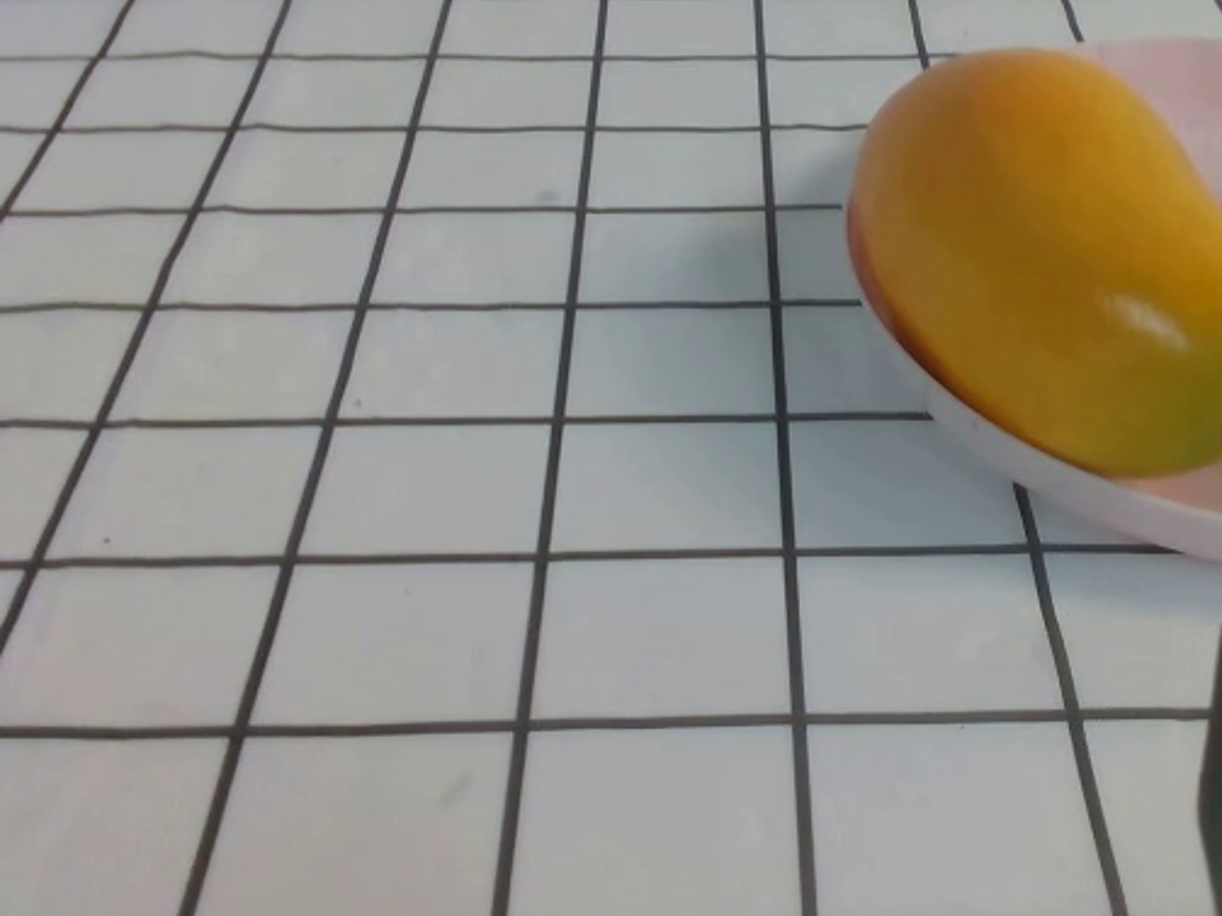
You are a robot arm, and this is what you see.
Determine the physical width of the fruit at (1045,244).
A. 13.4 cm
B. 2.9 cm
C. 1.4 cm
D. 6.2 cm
D.
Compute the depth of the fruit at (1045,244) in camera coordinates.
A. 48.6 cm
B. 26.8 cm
B.
